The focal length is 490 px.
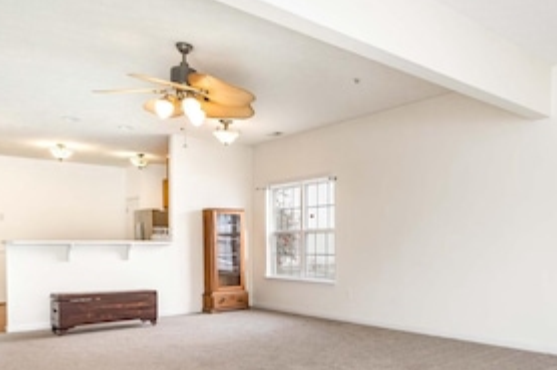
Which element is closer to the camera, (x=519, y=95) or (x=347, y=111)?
(x=519, y=95)

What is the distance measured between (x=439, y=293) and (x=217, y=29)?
11.2 feet

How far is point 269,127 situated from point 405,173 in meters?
2.32

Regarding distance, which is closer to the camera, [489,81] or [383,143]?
[489,81]

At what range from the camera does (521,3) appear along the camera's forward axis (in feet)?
10.8

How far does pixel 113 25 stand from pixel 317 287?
4308mm

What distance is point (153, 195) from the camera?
10.8 m

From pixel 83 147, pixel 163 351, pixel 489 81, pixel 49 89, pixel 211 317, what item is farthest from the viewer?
pixel 83 147

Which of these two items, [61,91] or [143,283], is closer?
[61,91]

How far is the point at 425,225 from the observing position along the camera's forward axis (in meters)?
5.58

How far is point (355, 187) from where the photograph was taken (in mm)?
6703

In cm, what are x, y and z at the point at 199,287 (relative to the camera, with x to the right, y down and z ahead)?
(-114, 167, 837)

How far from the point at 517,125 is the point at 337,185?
116 inches

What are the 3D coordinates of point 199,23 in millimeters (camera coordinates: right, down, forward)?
(-496, -1163, 4155)

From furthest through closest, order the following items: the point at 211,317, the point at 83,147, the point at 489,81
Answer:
the point at 83,147 → the point at 211,317 → the point at 489,81

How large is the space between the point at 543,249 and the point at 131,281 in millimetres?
5965

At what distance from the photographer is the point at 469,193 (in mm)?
5049

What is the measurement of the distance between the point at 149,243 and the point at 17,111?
7.14 ft

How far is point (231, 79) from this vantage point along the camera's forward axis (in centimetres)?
547

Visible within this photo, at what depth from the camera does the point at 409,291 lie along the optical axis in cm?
570

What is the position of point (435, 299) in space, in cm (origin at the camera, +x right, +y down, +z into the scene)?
(180, 131, 533)

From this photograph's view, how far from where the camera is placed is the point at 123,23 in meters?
4.31

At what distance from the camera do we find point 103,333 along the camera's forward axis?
6730 millimetres
